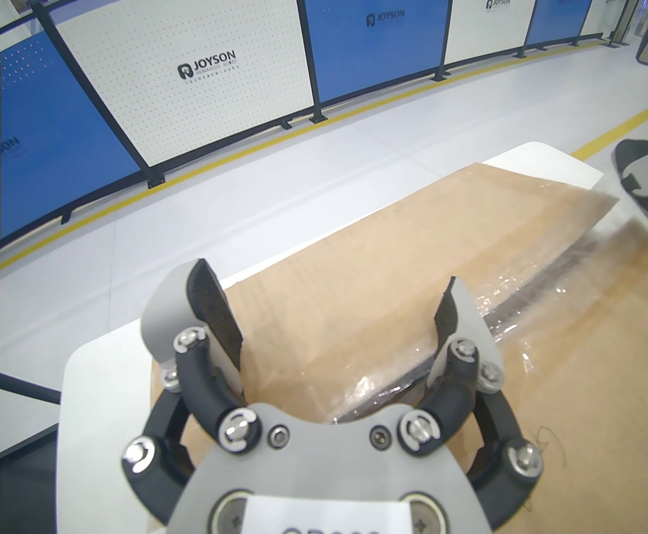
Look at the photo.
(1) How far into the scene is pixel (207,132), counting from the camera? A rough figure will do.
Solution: In camera coordinates, pixel (207,132) has a depth of 1.8 metres.
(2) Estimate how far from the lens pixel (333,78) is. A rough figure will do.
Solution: The camera sees pixel (333,78) at a depth of 2.0 metres.
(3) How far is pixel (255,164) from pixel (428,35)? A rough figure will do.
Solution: The Euclidean distance from pixel (255,164) to pixel (428,35) measures 2.0 metres.
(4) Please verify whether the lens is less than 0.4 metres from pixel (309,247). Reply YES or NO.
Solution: YES
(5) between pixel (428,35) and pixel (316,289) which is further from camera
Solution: As for pixel (428,35) and pixel (316,289), the farther away is pixel (428,35).
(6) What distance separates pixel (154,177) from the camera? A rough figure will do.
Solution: The photo places pixel (154,177) at a depth of 1.8 metres.
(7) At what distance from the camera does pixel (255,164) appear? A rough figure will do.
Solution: Along the camera's viewing axis, pixel (255,164) is 1.8 metres out.
